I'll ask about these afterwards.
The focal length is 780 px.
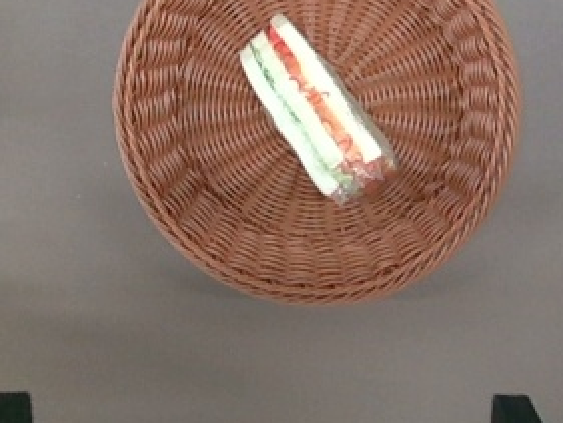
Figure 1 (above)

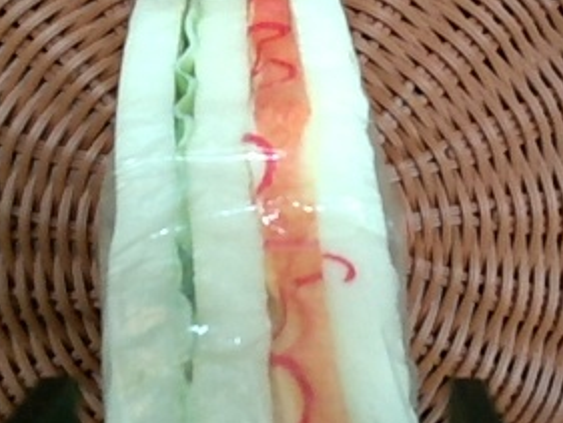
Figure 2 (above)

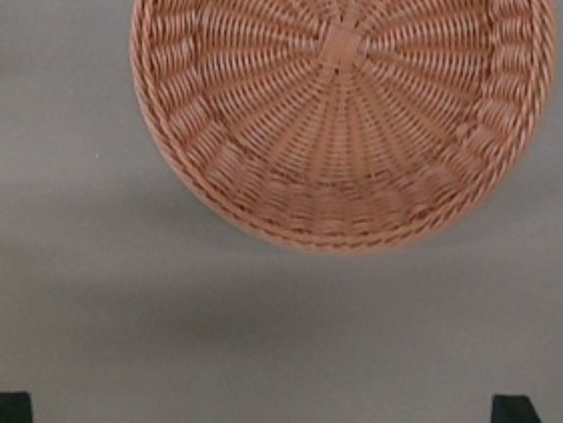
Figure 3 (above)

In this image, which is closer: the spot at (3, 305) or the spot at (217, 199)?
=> The spot at (217, 199)
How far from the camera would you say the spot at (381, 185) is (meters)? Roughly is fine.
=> 0.59 metres
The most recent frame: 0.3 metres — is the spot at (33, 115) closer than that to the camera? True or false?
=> False
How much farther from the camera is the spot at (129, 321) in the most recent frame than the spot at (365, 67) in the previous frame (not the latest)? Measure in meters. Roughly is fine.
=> 0.44 metres
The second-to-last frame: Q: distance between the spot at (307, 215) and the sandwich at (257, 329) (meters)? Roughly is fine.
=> 0.02 metres
